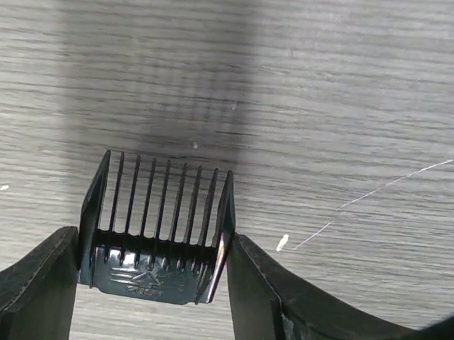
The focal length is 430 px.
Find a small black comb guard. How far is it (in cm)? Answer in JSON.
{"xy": [141, 266], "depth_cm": 13.3}
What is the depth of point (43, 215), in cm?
17.4
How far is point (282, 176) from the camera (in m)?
0.156
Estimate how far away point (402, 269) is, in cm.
17.3
